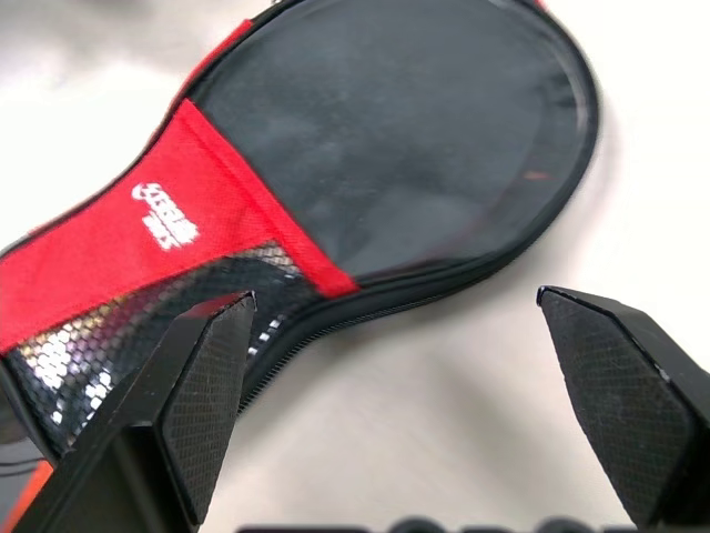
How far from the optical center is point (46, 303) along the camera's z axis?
16.3 centimetres

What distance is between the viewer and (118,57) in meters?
0.23

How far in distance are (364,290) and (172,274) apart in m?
0.07

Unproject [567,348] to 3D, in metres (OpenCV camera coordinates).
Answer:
(0.046, 0.017, 0.093)

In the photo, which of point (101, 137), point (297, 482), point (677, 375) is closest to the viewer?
point (677, 375)

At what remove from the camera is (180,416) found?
6.2cm

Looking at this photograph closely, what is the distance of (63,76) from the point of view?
0.23 metres

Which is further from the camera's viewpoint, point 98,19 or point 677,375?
point 98,19

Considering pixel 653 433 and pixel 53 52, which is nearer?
pixel 653 433

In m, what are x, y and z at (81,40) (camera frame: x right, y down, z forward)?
(-0.147, -0.124, 0.236)

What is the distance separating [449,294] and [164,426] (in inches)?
5.04

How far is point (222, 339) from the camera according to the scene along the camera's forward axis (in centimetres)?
8.1

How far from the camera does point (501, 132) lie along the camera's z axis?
7.24 inches

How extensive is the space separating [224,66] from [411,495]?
0.20 m

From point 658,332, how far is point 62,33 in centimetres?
30.4

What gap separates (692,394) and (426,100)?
0.16 meters

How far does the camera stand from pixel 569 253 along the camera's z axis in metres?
0.17

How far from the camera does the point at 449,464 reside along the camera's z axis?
5.94 inches

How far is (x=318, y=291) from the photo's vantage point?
0.16 m

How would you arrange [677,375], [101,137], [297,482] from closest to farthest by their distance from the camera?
[677,375], [297,482], [101,137]

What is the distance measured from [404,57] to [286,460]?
0.18 metres

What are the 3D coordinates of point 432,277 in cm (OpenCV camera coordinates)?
(3.0, 0.4, 16.3)

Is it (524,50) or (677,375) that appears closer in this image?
(677,375)
